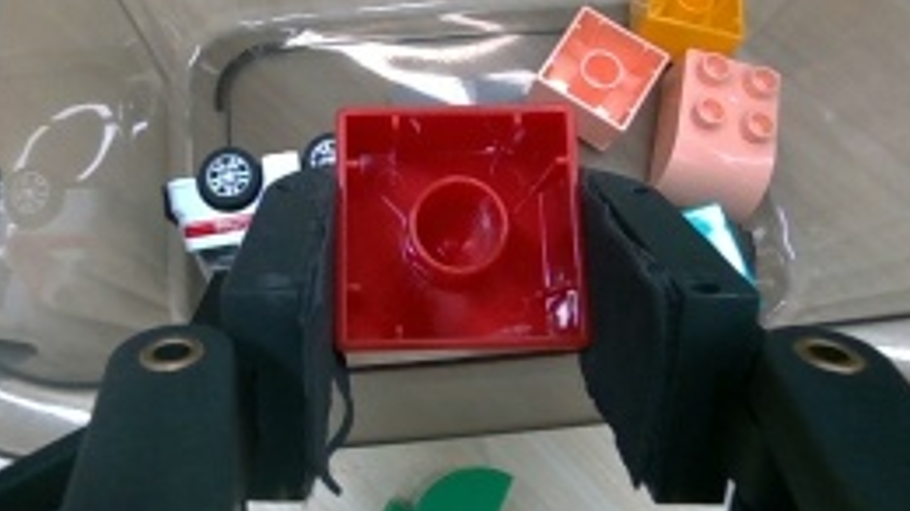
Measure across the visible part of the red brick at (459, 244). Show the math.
Physical size ~ 3.1 cm
Edge pixels: (455, 110), (463, 355)
Size in the image = sqrt((463 - 455)**2 + (355 - 110)**2) = 245 px
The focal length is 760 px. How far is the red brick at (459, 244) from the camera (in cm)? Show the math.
Depth = focal length * physical size / size in the image = 760 * 3.1 / 245 = 9.6 cm
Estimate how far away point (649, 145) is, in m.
0.257
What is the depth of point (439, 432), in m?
0.107
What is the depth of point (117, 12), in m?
0.216
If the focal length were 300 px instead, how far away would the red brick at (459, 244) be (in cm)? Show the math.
Depth = focal length * physical size / size in the image = 300 * 3.1 / 245 = 3.8 cm
